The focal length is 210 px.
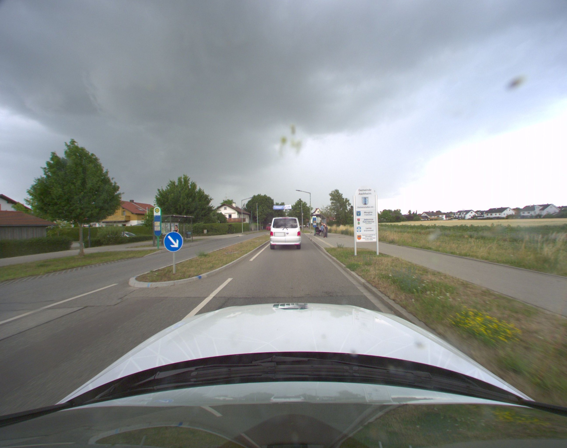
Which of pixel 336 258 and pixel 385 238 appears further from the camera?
pixel 385 238

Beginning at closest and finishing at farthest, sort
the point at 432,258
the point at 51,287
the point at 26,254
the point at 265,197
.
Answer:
the point at 51,287 → the point at 432,258 → the point at 26,254 → the point at 265,197

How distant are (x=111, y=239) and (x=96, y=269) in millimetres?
14829

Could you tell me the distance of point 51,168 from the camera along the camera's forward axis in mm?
11631

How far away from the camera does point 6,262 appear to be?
38.1ft

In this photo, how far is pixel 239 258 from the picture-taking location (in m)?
9.06

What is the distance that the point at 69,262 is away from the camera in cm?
1169

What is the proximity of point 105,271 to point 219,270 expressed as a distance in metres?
4.60

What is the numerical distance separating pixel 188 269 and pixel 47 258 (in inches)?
502

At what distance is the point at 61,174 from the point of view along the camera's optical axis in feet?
37.8

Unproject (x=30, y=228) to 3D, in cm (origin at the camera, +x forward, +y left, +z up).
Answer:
(1609, 1952, -44)

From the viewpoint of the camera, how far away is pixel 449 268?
250 inches

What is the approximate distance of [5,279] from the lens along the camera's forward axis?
754 centimetres

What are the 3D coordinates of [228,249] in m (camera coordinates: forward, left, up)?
(12.60, 3.51, -1.58)

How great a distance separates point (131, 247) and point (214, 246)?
338 inches

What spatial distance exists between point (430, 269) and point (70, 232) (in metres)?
47.1

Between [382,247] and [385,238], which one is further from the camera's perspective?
[385,238]

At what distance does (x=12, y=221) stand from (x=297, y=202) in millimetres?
57987

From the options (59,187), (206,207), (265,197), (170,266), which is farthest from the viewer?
(265,197)

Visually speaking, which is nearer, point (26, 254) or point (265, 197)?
point (26, 254)

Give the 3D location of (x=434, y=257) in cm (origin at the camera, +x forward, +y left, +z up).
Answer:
(855, -592, -137)

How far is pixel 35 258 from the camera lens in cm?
1296

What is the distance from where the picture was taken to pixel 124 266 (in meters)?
8.83
